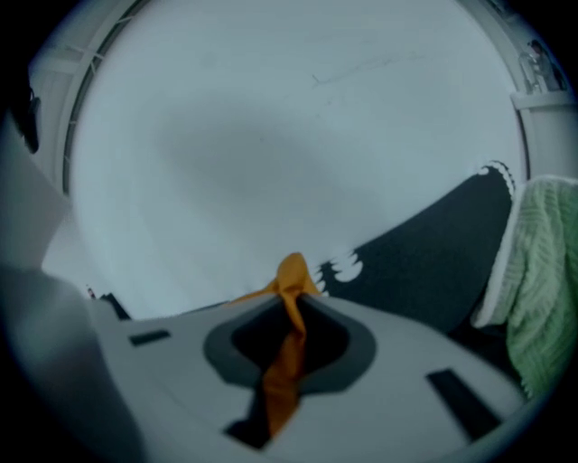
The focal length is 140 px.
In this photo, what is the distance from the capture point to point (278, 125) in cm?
18.8

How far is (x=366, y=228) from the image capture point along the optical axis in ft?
0.73

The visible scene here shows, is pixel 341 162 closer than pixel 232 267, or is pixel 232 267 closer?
pixel 341 162

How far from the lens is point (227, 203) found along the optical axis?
9.38 inches

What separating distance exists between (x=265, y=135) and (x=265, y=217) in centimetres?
13.9

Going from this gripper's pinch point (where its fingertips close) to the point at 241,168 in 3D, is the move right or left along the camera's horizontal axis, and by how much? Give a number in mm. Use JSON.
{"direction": "left", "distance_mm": 80}

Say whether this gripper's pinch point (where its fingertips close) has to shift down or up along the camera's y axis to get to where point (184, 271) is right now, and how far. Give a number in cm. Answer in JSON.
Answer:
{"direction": "down", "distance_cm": 7.5}

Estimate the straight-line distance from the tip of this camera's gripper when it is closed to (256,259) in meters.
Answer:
0.17

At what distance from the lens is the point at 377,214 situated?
21.4 centimetres

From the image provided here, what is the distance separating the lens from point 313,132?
0.19 metres

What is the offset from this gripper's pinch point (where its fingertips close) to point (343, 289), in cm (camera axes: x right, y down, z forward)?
(8.6, 4.5, 8.4)

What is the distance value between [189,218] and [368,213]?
0.36 meters

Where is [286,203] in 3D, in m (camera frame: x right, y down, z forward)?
(-0.009, -0.037, 0.227)

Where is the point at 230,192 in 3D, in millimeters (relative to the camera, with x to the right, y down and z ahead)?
(-111, -61, 231)

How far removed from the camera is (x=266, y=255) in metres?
0.26

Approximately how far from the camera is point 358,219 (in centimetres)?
22.0

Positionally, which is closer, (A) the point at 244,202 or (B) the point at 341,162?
(B) the point at 341,162

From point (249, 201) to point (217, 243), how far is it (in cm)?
12.3

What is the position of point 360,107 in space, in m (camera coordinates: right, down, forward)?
(0.110, -0.190, 0.163)

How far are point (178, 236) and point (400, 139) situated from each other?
50.6cm

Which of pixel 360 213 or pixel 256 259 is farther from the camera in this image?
pixel 256 259

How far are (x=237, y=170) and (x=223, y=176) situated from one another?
0.104ft

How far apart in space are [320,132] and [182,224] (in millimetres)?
339

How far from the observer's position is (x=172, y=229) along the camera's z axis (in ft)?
0.90

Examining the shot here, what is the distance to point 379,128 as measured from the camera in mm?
171
